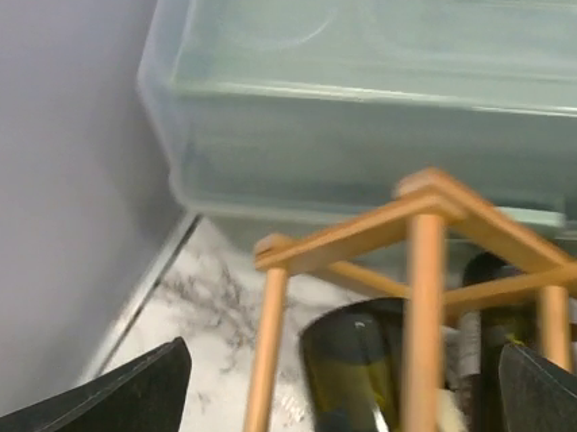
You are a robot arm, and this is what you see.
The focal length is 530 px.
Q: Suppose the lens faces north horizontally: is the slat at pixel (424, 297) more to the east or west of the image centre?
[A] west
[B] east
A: B
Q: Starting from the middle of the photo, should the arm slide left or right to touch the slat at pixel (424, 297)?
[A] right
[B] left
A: A
